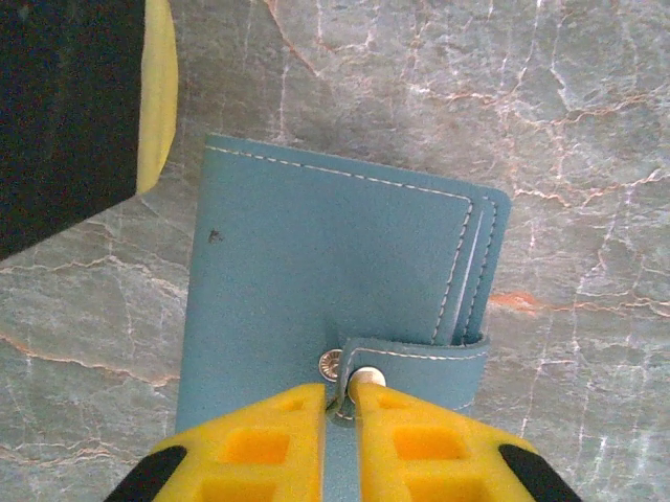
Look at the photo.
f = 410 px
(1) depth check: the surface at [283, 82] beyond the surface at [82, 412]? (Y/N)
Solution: N
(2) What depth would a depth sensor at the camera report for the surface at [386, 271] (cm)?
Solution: The scene depth at the surface at [386, 271] is 10.0 cm.
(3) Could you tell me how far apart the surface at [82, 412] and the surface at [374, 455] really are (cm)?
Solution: distance from the surface at [82, 412] to the surface at [374, 455] is roughly 11.8 cm
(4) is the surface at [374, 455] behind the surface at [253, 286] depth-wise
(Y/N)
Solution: N
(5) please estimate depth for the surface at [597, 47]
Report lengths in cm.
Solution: The surface at [597, 47] lies at roughly 10.6 cm from the camera.
